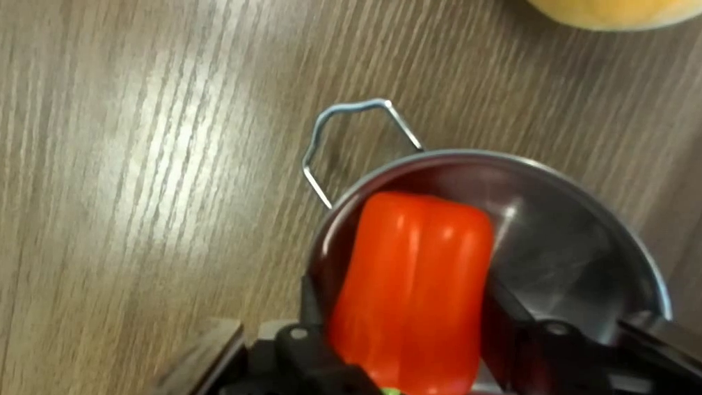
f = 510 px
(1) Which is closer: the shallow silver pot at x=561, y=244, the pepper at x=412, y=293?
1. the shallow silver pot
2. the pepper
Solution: 2
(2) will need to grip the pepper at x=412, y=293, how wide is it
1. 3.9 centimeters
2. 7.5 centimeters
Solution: 1
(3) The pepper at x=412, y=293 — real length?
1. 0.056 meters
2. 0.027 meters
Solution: 1
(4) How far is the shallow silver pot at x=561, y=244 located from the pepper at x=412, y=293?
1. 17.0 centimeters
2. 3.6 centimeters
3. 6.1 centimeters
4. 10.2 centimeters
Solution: 3
